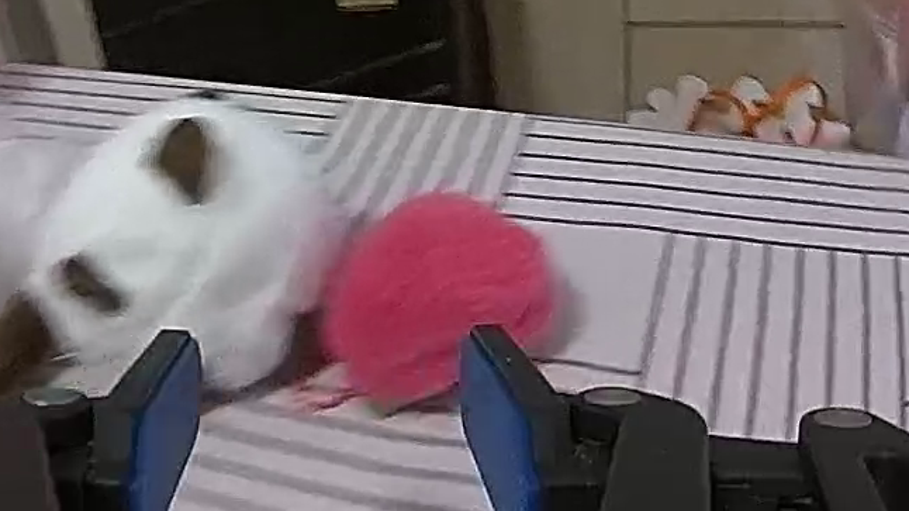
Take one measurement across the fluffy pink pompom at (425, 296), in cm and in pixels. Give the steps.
Physical size ≈ 6.1 cm
Opposite edges: (325, 348), (537, 240)
Size in pixels = √((537 - 325)² + (348 - 240)²) = 238 px
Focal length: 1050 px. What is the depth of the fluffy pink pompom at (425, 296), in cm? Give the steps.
Distance from the camera = focal length × physical size / size in pixels = 1050 × 6.1 / 238 = 26.9 cm
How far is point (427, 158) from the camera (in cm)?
36.2
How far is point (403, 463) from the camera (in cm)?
25.1
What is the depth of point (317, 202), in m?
0.270
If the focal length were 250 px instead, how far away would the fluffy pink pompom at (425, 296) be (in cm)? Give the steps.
Distance from the camera = focal length × physical size / size in pixels = 250 × 6.1 / 238 = 6.4 cm
